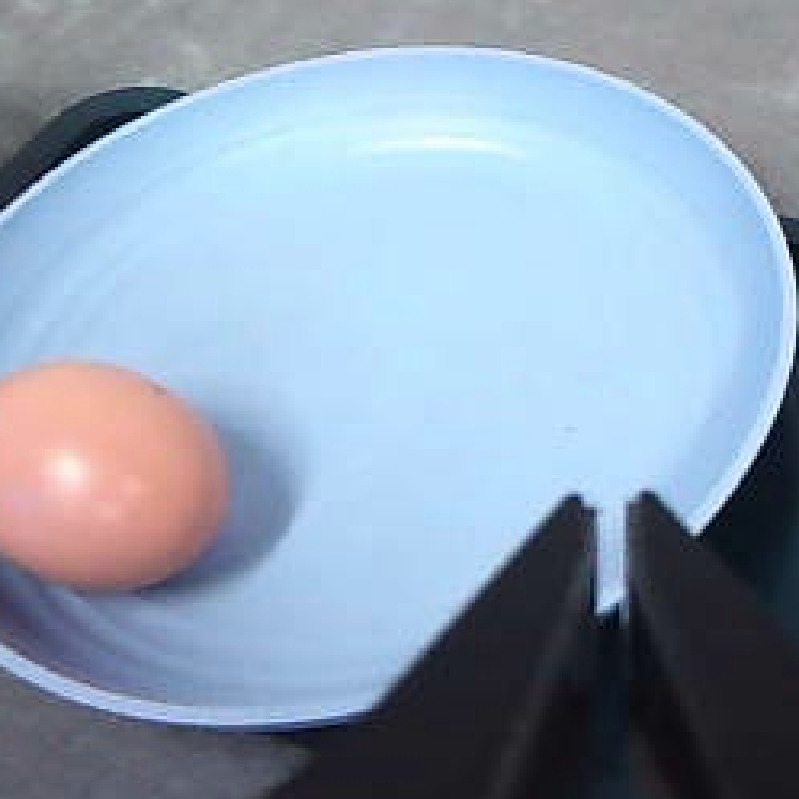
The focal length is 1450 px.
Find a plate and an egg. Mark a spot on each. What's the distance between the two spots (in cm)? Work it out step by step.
Plate: pixel (454, 287), depth: about 36.2 cm
Egg: pixel (88, 473), depth: about 27.9 cm
Gap in the image plane: about 6.8 cm
Depth gap = 36.2 - 27.9 = 8.3 cm
Total distance = sqrt(gap in the image plane^2 + depth gap^2) = sqrt(6.8^2 + 8.3^2) = 10.7 cm
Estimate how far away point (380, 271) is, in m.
0.367
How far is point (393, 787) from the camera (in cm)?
7.7
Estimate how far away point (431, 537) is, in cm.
30.8
